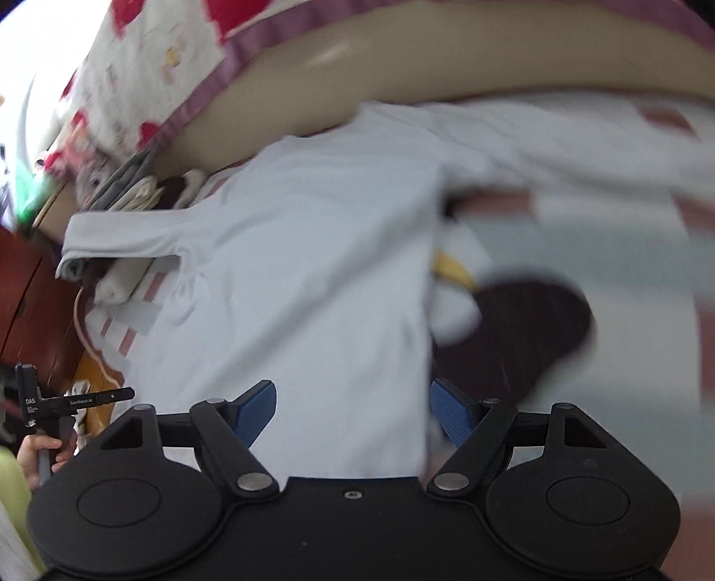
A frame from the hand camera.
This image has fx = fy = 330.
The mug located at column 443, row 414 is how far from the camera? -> I'd need a view that shows the mug, and this one doesn't.
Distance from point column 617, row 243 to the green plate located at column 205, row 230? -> I can't see the green plate here.
